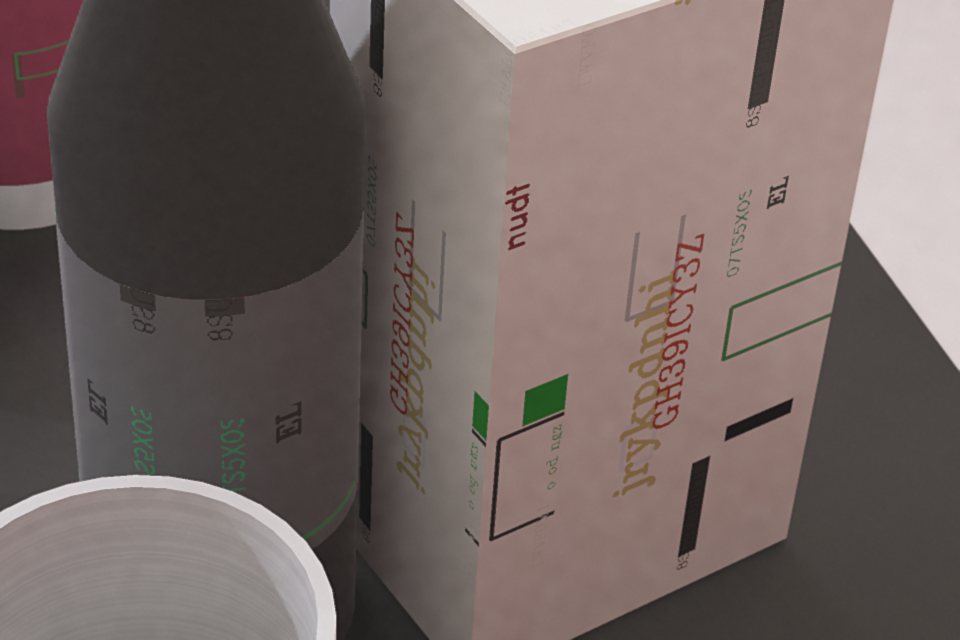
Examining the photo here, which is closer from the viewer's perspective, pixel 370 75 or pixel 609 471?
pixel 370 75

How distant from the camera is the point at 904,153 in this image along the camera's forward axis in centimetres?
228.0

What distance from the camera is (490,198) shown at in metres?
0.41

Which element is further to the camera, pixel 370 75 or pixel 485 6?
pixel 370 75

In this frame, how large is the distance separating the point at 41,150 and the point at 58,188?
0.18 m

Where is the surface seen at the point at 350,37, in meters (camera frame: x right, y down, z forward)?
(-0.026, -0.056, 0.441)

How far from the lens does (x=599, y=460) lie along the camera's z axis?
474mm

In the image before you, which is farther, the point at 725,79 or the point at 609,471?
the point at 609,471

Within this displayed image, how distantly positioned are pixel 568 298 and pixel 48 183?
0.719ft

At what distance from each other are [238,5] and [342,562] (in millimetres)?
146

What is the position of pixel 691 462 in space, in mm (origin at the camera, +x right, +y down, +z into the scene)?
(47, 32, 495)

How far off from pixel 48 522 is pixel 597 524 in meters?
0.14

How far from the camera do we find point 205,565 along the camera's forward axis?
41.0 centimetres

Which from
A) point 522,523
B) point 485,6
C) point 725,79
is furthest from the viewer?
point 522,523

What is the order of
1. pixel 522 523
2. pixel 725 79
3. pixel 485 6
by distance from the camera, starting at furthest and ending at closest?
pixel 522 523 → pixel 725 79 → pixel 485 6

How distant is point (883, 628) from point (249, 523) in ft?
0.60

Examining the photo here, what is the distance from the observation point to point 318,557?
47.6 cm

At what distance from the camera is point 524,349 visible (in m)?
0.44

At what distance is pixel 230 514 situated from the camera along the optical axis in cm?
39.9

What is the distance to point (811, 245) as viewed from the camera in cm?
47.2

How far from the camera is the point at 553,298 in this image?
43.4 centimetres

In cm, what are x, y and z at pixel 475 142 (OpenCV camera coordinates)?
(-0.1, -3.3, 41.1)

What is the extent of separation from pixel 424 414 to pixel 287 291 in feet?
0.19
